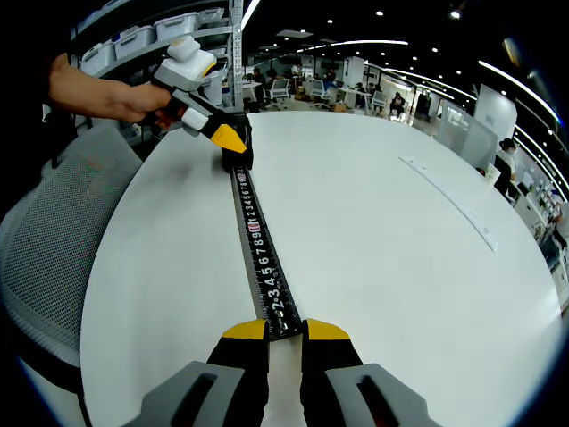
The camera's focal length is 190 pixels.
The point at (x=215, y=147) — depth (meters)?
Around 0.364 meters

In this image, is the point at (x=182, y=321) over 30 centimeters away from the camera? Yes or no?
No

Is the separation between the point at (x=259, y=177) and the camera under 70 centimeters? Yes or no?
Yes

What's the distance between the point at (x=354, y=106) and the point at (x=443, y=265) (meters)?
Around 5.090 meters

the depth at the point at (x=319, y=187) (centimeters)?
Around 25.1 centimeters

